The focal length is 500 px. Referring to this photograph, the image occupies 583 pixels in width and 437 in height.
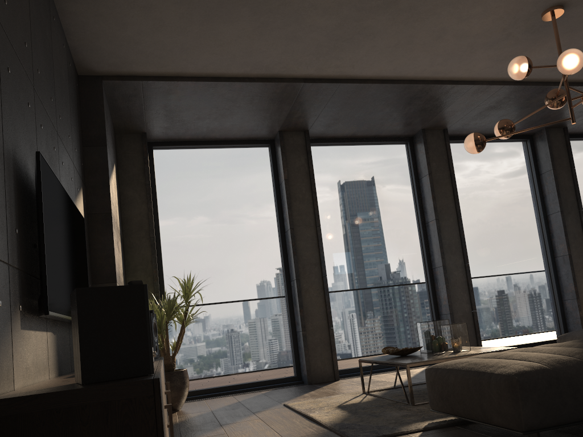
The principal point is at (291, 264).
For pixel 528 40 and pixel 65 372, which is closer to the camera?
pixel 65 372

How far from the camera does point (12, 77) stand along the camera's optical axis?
2188 millimetres

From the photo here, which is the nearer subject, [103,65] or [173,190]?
[103,65]

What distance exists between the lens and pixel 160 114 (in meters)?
5.24

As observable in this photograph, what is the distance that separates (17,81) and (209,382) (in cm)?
406

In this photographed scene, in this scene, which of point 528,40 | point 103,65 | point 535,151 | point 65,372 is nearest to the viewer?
point 65,372

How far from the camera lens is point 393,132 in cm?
652

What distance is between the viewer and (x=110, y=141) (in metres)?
4.83

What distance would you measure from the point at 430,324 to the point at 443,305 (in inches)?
92.4

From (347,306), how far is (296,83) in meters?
2.72

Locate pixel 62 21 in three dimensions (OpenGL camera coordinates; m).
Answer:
(-1.67, 1.78, -3.67)

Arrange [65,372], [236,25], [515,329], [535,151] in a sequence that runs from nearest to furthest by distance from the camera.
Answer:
[65,372]
[236,25]
[515,329]
[535,151]

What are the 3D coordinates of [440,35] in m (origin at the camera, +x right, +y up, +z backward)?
(1.32, 2.03, -4.44)

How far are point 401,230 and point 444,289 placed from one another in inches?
37.4

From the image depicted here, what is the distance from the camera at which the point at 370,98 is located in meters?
5.44

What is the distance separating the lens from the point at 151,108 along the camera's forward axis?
5.09 metres

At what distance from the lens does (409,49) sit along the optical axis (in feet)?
15.2

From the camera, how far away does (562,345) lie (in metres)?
2.90

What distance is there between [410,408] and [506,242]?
429cm

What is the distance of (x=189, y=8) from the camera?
3693mm

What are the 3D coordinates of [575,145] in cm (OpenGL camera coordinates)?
(422, 176, -746)

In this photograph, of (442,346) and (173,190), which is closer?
(442,346)

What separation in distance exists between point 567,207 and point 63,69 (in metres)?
6.41
